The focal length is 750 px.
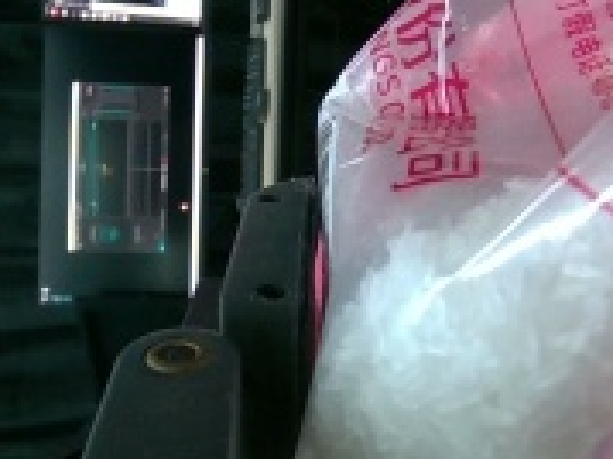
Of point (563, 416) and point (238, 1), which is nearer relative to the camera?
point (563, 416)

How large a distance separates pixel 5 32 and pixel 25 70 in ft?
0.35

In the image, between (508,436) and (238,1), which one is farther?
(238,1)

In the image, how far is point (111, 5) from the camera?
1729 mm

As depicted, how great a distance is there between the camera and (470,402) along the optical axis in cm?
6.8

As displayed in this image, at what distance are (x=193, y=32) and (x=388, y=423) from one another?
1738 millimetres

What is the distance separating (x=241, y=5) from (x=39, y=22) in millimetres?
528

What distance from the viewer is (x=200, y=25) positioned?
1.73 meters

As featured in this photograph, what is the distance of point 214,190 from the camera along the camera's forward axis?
175.3cm

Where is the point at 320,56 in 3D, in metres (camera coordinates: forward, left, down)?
(2.007, -0.041, -0.462)

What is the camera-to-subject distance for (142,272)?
1.73 m

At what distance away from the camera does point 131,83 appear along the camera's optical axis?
172.7 centimetres

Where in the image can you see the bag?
[583,262]

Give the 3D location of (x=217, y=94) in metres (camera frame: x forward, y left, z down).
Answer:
(1.771, 0.205, -0.317)

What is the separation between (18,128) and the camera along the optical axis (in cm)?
192.6

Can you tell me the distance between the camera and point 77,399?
6.484 ft
